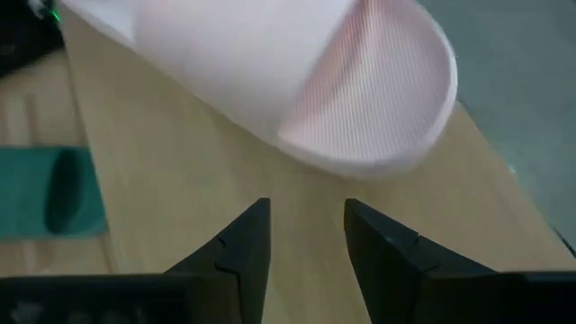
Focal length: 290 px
Estimate, in the real 3D scene, the distance from point (530, 34) to point (238, 251).

147.3 cm

Tell me how far into the scene point (478, 39) sits, measured from the camera.

113.1 cm

Distance of point (536, 182) relative to point (528, 170)?

4.4 cm

I'd like the distance from the camera to point (238, 251).

6.6 cm

